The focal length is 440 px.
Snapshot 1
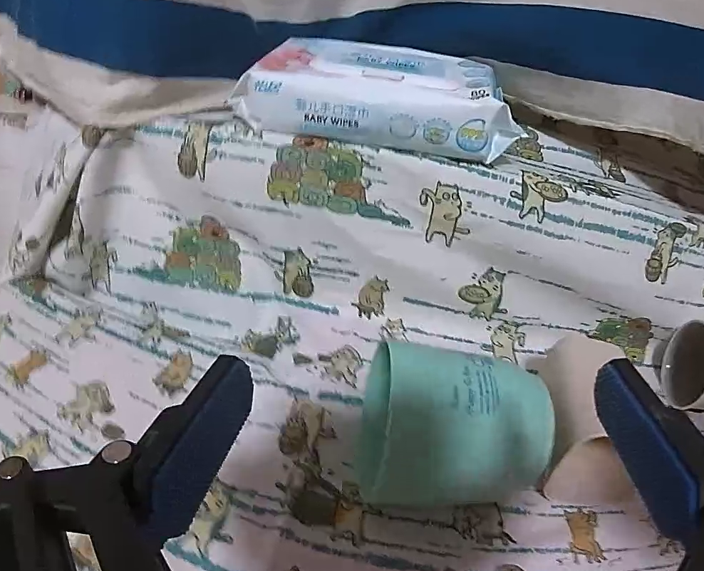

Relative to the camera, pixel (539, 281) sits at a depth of 0.335 m.
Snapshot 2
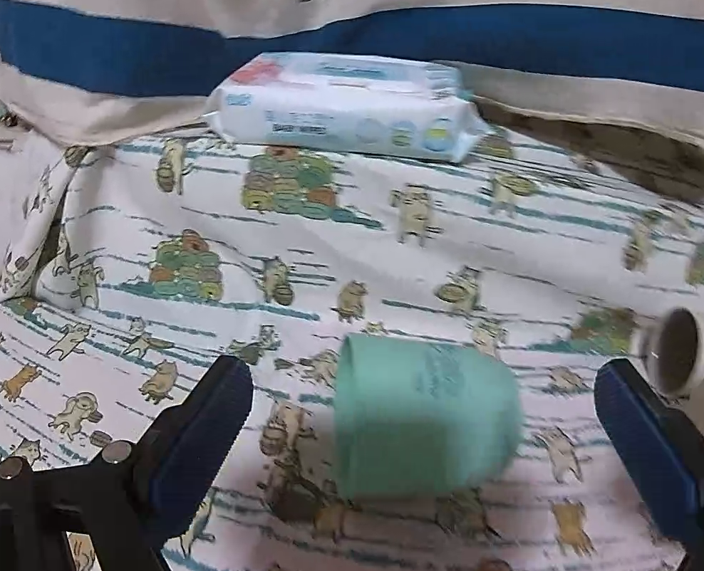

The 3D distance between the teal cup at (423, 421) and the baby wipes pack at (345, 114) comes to 0.214 m.
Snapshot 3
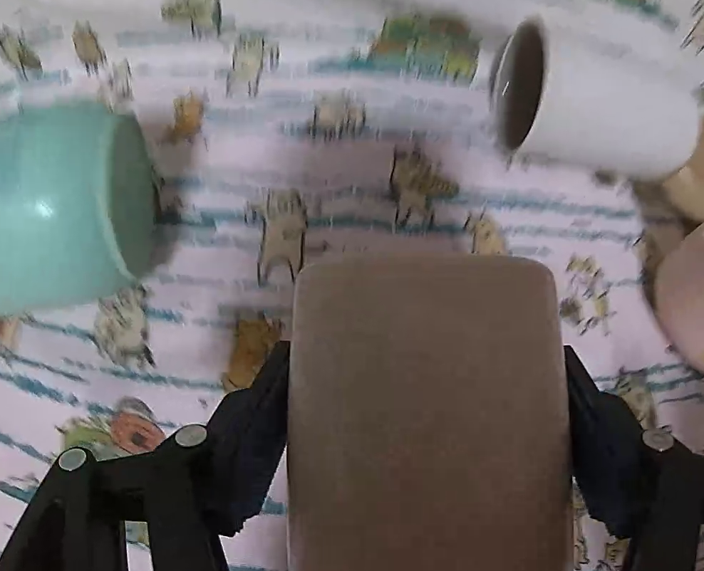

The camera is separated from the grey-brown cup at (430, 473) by 0.085 m.
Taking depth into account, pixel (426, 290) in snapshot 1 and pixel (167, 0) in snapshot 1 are 0.316 m apart.
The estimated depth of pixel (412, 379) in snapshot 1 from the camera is 0.194 m.
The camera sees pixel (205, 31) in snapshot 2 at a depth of 0.326 m.
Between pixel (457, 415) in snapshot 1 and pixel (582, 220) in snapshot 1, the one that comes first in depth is pixel (457, 415) in snapshot 1.
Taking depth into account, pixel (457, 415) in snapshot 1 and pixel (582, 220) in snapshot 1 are 0.204 m apart.
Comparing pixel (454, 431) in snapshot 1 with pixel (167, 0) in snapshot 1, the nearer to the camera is pixel (454, 431) in snapshot 1.
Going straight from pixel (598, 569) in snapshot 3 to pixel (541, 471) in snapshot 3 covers 0.126 m.
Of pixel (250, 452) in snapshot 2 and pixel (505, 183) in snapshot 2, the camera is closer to pixel (250, 452) in snapshot 2.
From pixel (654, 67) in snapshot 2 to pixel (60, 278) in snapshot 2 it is 0.563 m.
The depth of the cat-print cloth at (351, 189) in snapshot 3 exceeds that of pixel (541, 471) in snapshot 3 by 0.139 m.
